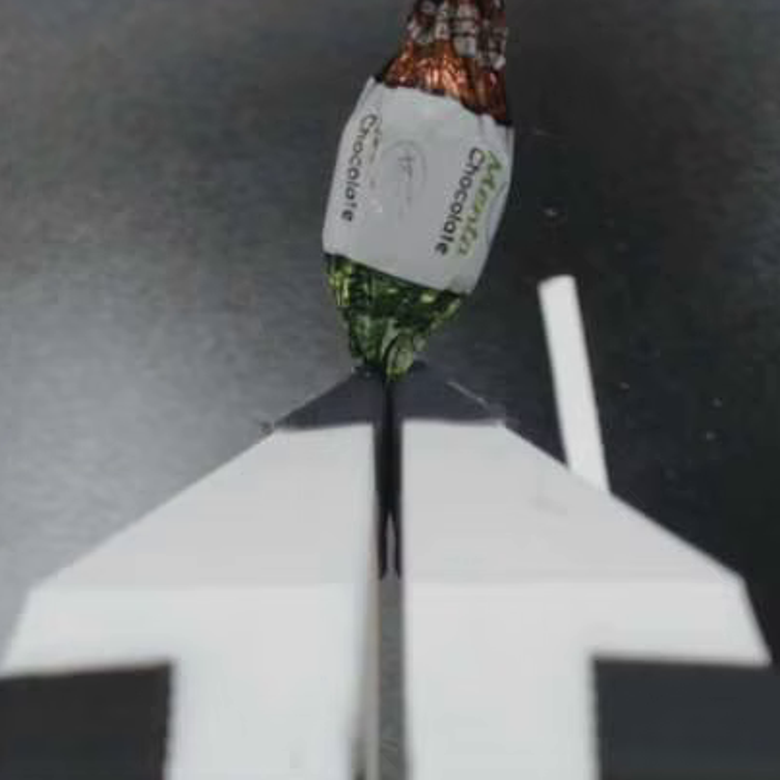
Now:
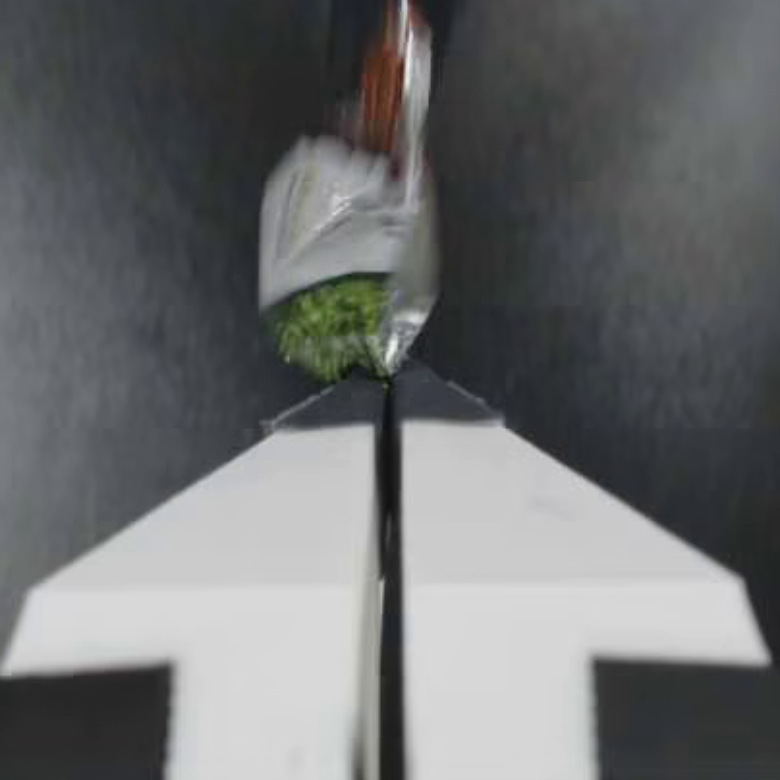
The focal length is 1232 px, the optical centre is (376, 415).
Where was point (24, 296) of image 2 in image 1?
[228, 428]
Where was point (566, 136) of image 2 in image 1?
[719, 135]
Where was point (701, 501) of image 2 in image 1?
out of view
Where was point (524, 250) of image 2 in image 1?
[701, 260]
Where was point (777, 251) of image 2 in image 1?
out of view
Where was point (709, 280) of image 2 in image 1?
out of view
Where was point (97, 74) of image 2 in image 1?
[253, 207]
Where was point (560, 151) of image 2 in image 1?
[716, 152]
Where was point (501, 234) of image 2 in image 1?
[673, 251]
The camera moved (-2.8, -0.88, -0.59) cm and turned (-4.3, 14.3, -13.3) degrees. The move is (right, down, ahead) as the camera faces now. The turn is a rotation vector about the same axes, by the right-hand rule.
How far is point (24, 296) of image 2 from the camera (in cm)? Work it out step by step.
Match in image 1: (228, 428)
Lens distortion: small
With the camera's turn undone = (228, 428) rotated by (4.3, -14.3, 13.3) degrees = (-87, 260)
Shift in x = -87 - 24 = -111 px
Pixels from centre = -87 - 376 = -463 px
Depth = (focal length * move right - pixels from centre * move ahead) / shift = (1232 * (-2.8) - (-463) * (-0.59)) / (-111) = (-3449.6 - 273.17) / (-111) = -3722.77 / (-111) = 33.5 cm
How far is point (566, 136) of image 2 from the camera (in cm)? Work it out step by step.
Match in image 1: (719, 135)
Lens distortion: small
With the camera's turn undone = (719, 135) rotated by (4.3, -14.3, 13.3) degrees = (472, 101)
Shift in x = 472 - 566 = -94 px
Pixels from centre = 472 - 376 = 96 px
Depth = (focal length * move right - pixels from centre * move ahead) / shift = (1232 * (-2.8) - 96 * (-0.59)) / (-94) = (-3449.6 - (-56.64)) / (-94) = -3392.96 / (-94) = 36.1 cm
